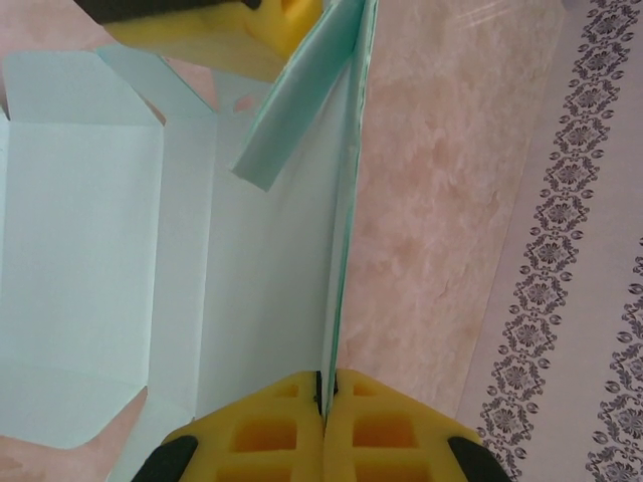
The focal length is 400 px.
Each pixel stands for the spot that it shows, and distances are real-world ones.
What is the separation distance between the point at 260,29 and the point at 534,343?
1.904 ft

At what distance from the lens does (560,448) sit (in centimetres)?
47.7

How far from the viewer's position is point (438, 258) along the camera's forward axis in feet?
1.681

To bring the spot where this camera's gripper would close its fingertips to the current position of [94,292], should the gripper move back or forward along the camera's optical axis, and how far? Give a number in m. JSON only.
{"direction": "forward", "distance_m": 0.116}

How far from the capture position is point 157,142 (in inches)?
8.41

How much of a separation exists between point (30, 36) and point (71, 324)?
7.10 inches

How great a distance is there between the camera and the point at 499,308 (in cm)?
58.0

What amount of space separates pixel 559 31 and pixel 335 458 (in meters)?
0.791

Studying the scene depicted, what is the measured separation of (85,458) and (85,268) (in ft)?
0.564

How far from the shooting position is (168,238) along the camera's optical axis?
21.6cm

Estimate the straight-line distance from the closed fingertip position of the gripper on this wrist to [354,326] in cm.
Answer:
34.9

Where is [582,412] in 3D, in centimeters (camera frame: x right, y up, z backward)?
(31.4, -20.1, -47.1)

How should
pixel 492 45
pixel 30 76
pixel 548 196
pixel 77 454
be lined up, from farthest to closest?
1. pixel 548 196
2. pixel 492 45
3. pixel 77 454
4. pixel 30 76

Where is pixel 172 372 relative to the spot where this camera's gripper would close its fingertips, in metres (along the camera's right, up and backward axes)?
(-0.085, -0.036, -0.128)

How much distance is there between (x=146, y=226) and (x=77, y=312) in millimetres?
58

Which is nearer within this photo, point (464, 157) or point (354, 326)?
point (354, 326)

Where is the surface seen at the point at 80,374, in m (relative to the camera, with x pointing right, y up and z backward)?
(-0.129, -0.069, -0.210)

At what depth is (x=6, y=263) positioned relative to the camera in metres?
0.203

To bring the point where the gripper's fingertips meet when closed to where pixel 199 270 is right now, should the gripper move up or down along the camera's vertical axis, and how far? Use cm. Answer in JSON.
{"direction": "up", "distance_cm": 2.1}

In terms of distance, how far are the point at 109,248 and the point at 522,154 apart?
603 mm

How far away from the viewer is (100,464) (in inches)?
11.58

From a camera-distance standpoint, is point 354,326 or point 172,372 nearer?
point 172,372

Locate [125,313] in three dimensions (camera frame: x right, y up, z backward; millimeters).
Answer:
(-107, -37, -213)

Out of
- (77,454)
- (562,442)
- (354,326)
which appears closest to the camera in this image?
(77,454)

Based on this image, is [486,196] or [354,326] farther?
[486,196]

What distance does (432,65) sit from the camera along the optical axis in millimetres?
465

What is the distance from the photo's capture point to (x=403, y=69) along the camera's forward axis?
437 mm
